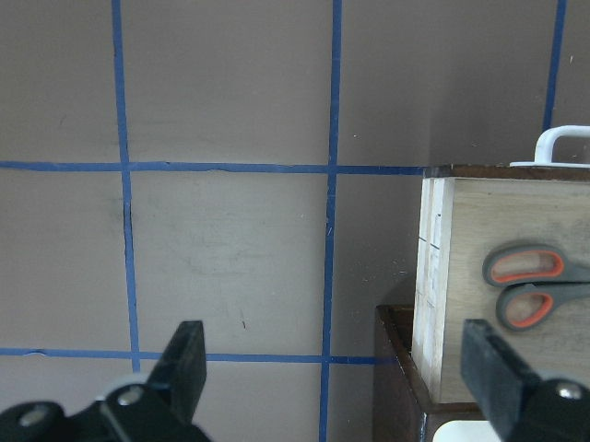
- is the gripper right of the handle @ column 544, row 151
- No
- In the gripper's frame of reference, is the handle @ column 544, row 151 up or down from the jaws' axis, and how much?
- Up 5.0 centimeters
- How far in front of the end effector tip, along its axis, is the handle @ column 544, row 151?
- Roughly 29.0 centimeters
